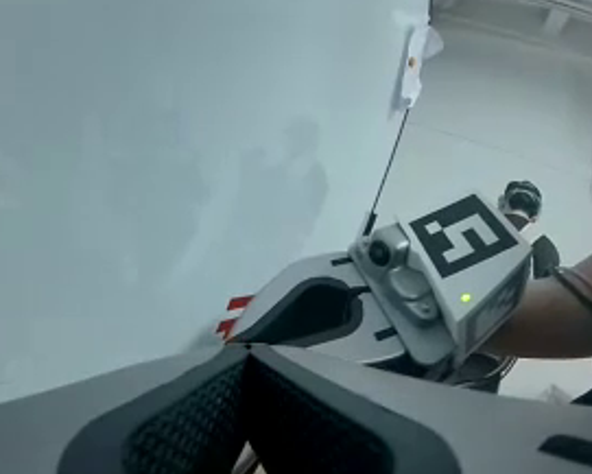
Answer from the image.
1. At what distance from the camera does pixel (138, 171) appear?
12.5 cm.
2. I want to know how far pixel (3, 234) is from the camera.
8.0 cm.
3. Estimate how far from the lens pixel (108, 121) is.
10.0 cm.
